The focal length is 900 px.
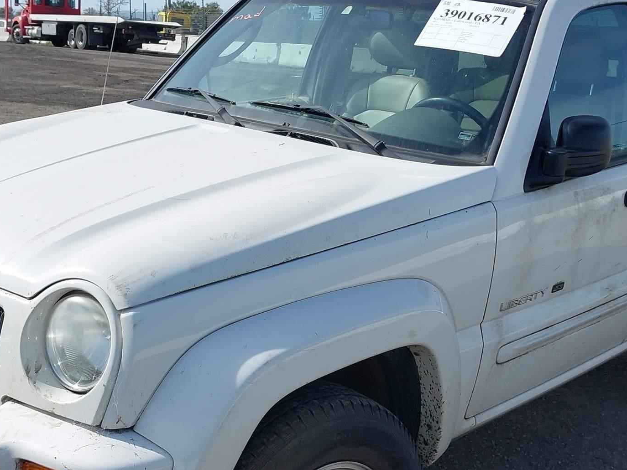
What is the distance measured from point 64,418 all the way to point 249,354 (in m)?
0.46

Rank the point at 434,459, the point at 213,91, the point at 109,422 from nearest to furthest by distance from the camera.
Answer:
the point at 109,422 → the point at 434,459 → the point at 213,91

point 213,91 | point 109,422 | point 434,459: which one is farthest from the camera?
point 213,91

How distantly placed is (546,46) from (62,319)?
6.22 feet

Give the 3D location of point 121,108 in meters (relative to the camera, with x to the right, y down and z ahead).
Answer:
(-0.81, -0.53, 3.80)

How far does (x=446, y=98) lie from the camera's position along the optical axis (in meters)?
3.14

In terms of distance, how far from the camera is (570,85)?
324 centimetres

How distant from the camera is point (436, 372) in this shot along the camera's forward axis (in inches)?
108

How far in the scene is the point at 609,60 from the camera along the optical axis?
346cm

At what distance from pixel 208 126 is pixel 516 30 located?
114 centimetres

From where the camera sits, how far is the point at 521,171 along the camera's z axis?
2935 millimetres

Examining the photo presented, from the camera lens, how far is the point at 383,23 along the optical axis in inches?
135

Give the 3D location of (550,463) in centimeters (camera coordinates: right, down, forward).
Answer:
(102, 99, 392)

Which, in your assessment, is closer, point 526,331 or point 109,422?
point 109,422

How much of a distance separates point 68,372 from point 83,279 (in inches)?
9.0

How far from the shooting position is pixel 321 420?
7.64ft

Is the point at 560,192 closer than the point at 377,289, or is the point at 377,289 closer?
the point at 377,289

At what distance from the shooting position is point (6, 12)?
45.2 m

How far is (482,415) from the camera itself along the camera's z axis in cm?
310

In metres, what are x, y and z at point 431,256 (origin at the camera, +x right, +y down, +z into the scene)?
(0.34, 0.06, 2.65)

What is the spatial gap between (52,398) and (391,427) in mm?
950

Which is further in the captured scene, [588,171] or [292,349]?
[588,171]

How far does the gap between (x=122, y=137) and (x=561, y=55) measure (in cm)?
157
